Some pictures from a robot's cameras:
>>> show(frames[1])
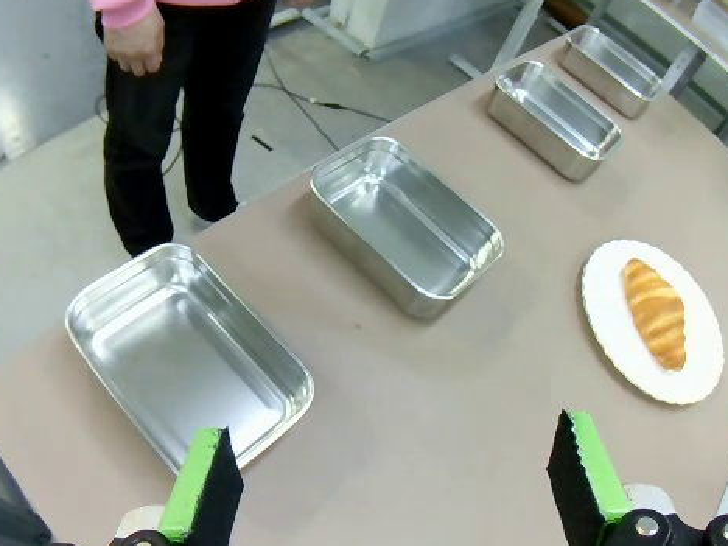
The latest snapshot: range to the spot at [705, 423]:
56.8 centimetres
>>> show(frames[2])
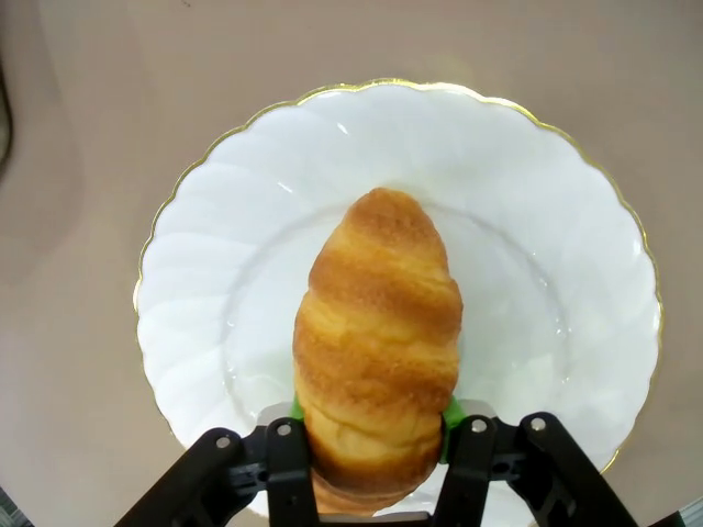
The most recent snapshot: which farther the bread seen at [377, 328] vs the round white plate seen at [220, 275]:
the round white plate
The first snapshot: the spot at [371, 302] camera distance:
53.9 centimetres
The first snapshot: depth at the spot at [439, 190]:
58.2 centimetres
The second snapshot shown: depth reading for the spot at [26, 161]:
16.2 centimetres
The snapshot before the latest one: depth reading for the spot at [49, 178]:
158.6 centimetres
